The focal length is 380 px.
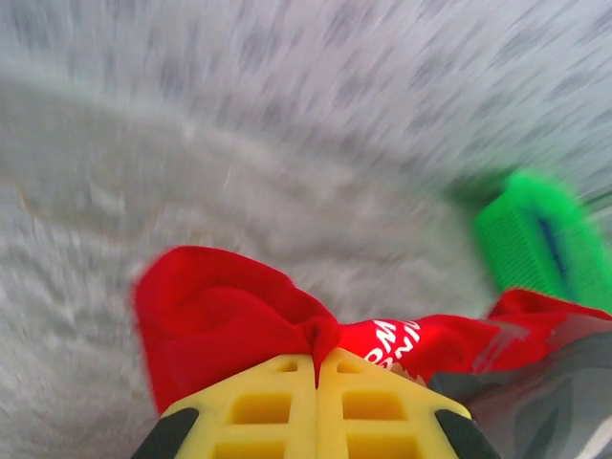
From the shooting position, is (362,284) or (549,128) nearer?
(362,284)

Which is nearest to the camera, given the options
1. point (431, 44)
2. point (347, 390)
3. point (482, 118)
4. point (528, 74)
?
point (347, 390)

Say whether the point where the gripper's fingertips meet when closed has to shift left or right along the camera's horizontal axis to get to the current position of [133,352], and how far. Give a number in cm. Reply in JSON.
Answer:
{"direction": "left", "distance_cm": 13.3}

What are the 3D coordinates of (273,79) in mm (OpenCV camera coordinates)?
(-39, -156, 389)

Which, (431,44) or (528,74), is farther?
(528,74)

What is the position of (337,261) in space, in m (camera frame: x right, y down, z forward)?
(0.030, 0.036, 0.429)

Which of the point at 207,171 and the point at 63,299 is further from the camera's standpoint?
the point at 207,171

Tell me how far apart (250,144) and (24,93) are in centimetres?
20.8

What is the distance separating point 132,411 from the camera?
260 mm

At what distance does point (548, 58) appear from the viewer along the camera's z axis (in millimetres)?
406

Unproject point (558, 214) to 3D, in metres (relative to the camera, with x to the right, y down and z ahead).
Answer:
(0.464, -0.029, 0.695)

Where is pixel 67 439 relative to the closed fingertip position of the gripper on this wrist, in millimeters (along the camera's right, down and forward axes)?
(-155, 98, 142)

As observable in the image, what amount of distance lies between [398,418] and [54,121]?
1.188 feet

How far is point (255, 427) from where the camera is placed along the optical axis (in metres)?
0.059

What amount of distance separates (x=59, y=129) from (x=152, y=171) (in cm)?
7.9

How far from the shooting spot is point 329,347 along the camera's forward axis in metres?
0.085

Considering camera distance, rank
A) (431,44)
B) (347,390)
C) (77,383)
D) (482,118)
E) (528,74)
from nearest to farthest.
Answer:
(347,390) < (77,383) < (431,44) < (528,74) < (482,118)

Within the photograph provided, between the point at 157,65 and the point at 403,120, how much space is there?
28.8 centimetres

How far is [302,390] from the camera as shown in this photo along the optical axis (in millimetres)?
70

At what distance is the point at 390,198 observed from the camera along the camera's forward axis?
53.9 cm

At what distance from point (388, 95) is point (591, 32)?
0.210 m

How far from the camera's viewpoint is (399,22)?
1.136 ft

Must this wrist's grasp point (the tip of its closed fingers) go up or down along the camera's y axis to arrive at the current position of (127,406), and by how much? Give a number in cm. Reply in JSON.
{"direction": "down", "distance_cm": 8.9}

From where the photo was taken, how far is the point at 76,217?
29.2 cm

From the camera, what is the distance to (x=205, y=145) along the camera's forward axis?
393 mm

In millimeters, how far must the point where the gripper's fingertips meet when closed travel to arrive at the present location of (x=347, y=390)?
23

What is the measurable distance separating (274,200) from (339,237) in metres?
0.091
